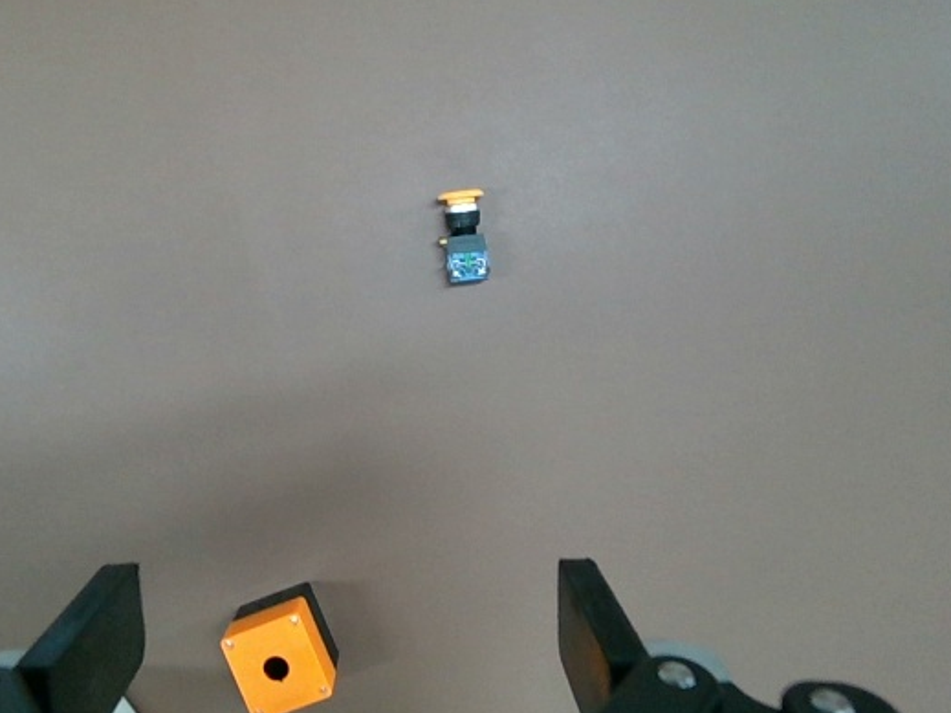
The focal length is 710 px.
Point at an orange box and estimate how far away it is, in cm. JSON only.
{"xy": [279, 651], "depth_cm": 58.8}
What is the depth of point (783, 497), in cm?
63.2
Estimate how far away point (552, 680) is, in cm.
64.8
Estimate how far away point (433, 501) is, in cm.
64.1
